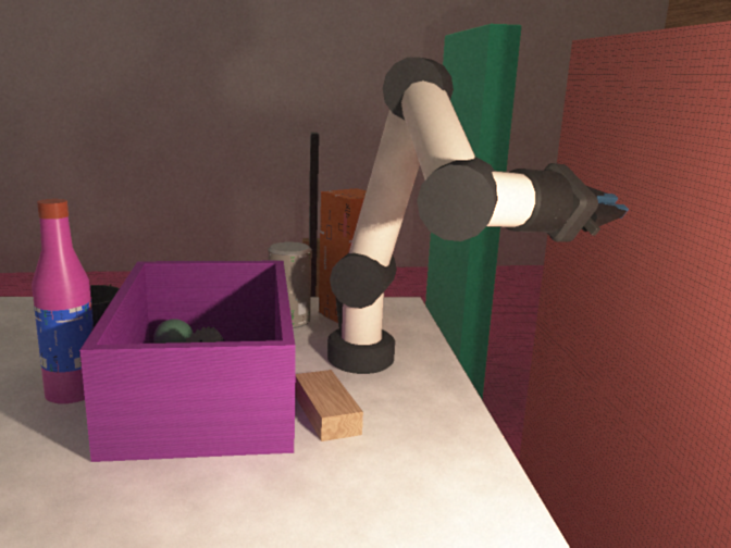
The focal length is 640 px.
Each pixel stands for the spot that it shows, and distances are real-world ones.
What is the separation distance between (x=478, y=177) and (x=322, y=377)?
32.0 cm

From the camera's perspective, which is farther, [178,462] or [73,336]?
[73,336]

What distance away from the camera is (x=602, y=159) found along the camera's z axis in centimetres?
95.4

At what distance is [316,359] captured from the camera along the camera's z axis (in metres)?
0.88

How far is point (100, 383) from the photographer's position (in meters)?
0.60

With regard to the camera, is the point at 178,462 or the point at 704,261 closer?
the point at 178,462

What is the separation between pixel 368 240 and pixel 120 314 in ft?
1.00

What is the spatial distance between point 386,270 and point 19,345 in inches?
20.56

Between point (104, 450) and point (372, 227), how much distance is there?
0.39m

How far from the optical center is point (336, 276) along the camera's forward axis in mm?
813

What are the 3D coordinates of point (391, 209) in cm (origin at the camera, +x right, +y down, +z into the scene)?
(3.1, -7.9, 78.5)

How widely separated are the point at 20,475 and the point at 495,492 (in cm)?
45.0

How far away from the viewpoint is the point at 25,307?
40.01 inches

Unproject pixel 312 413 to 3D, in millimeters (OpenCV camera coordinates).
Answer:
(-58, 154, 703)

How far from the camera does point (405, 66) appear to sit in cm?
72.0

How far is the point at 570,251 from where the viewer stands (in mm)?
1057

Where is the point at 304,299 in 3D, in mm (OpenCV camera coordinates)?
(-94, 39, 971)

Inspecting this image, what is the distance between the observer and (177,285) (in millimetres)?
877

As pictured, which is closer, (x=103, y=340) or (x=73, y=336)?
(x=103, y=340)

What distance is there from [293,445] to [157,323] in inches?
13.31

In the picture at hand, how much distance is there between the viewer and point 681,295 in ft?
2.50
